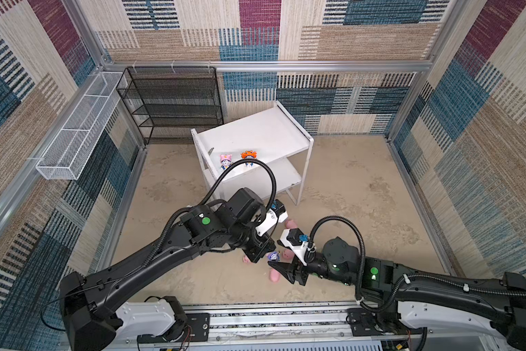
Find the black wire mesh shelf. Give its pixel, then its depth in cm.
(166, 104), 112.0 cm
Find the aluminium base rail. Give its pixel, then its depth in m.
(250, 333), 0.741 m
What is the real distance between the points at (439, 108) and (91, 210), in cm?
128.1
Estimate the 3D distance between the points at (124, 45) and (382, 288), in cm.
105.6
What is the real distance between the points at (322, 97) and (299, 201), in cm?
46.6
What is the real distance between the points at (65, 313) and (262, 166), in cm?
43.4
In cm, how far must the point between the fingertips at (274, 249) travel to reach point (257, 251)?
10.5
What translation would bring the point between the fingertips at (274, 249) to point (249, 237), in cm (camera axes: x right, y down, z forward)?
-6.2, -6.0, -10.2
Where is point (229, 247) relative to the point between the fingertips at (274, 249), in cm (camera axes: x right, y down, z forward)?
-10.9, -3.2, -8.8
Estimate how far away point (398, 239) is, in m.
0.92
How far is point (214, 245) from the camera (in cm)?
50.1
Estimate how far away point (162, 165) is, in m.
1.14
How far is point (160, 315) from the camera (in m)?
0.59
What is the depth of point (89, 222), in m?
0.88
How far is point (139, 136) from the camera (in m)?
1.23
